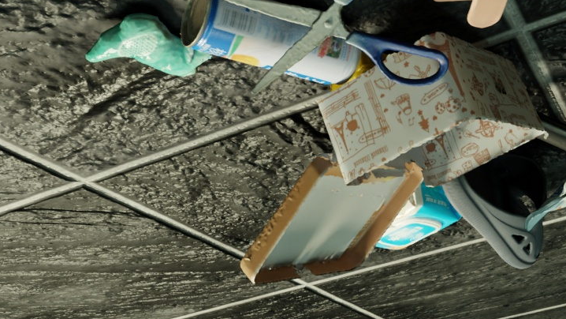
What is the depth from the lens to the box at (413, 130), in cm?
64.9
